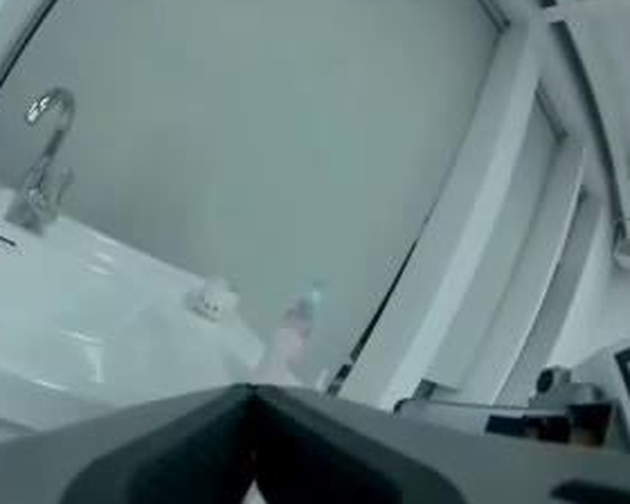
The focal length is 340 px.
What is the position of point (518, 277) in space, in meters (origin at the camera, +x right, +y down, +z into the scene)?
(1.299, 0.179, 2.072)

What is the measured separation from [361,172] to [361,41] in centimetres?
46.9

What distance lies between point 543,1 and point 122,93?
82.37 inches

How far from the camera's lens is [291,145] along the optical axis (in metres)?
1.028

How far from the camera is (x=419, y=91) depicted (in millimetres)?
1289

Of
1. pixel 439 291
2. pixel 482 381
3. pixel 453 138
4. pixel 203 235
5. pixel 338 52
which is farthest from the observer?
pixel 482 381

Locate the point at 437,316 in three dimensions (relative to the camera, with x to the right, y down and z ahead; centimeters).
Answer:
(50.2, 26.4, 138.1)

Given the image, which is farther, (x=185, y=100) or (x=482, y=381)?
(x=482, y=381)

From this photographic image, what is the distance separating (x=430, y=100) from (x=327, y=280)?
86.4cm

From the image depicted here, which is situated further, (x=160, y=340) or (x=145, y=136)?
(x=145, y=136)

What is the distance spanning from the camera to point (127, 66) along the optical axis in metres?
0.702

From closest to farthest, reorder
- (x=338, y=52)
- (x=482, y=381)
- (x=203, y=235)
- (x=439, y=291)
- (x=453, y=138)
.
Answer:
(x=203, y=235)
(x=338, y=52)
(x=439, y=291)
(x=453, y=138)
(x=482, y=381)

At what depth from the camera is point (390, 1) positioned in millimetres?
1104

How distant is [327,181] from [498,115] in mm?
927

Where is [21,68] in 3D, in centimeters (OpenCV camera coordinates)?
(-69.0, -43.6, 55.5)

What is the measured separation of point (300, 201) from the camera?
43.27 inches

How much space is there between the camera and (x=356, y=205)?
124.1cm

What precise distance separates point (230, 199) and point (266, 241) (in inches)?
7.37

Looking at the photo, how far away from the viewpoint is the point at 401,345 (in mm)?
1365

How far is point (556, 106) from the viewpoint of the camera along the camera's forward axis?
6.300 ft

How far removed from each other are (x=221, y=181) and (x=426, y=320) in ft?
3.123

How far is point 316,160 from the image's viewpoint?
1095mm

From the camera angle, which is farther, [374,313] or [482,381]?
[482,381]
